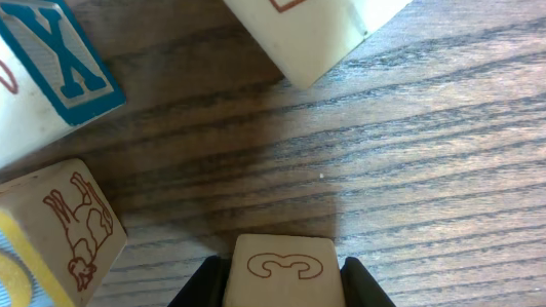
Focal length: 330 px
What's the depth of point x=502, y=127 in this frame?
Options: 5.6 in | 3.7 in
3.7 in
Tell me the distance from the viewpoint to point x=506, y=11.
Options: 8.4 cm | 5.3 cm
8.4 cm
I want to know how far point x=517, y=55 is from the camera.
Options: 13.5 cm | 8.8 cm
8.8 cm
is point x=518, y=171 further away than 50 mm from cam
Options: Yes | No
Yes
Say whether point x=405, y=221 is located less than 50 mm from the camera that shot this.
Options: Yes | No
No
